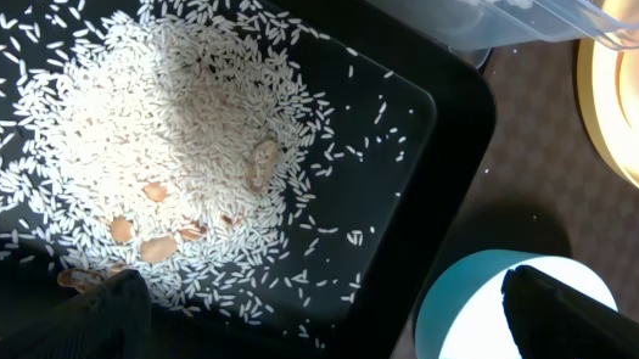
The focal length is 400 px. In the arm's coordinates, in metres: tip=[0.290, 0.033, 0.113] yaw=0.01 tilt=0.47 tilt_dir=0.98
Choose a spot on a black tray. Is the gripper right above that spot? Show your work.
Black tray: at (394, 259)
Where the gripper would land: (258, 196)
Offset right in the image: about 0.075 m
Offset up in the image: about -0.037 m
Image right, in the arm's axes = (cos(yaw), sin(yaw)) = (cos(0.01), sin(0.01)) = (1.000, 0.010)
Image up, in the arm's axes = (-sin(yaw), cos(yaw)) = (-0.010, 1.000)
Move = offset right * image right + offset up * image up = 0.075 * (1.000, 0.010) + (-0.037) * (-0.010, 1.000) = (0.075, -0.036) m
Target = tip + move = (0.290, 0.033) + (0.075, -0.036) = (0.365, -0.003) m
Distance to move = sqrt(0.075^2 + (-0.036)^2) = 0.083 m
Lined up (within 0.02 m)? 0.083 >= 0.02, so no
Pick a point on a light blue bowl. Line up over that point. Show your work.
Light blue bowl: at (470, 293)
Where the gripper would land: (258, 196)
Offset right in the image: about 0.112 m
Offset up in the image: about -0.053 m
Image right, in the arm's axes = (cos(yaw), sin(yaw)) = (cos(0.01), sin(0.01)) = (1.000, 0.010)
Image up, in the arm's axes = (-sin(yaw), cos(yaw)) = (-0.010, 1.000)
Move = offset right * image right + offset up * image up = 0.112 * (1.000, 0.010) + (-0.053) * (-0.010, 1.000) = (0.113, -0.052) m
Target = tip + move = (0.290, 0.033) + (0.113, -0.052) = (0.403, -0.019) m
Distance to move = sqrt(0.113^2 + (-0.052)^2) = 0.124 m
Lined up before the move (within 0.02 m)? 0.124 >= 0.02, so no
